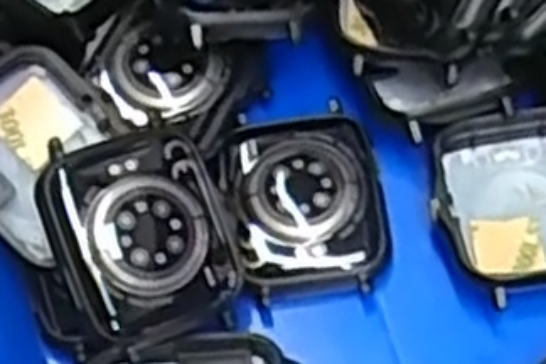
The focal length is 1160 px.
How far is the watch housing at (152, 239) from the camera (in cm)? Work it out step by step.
Edges: (143, 129), (142, 342)
True size ≈ 4.6 cm
Apparent size = √((143 - 142)² + (342 - 129)²) = 213 px
Depth = focal length · true size / apparent size = 1160 · 4.6 / 213 = 25.1 cm
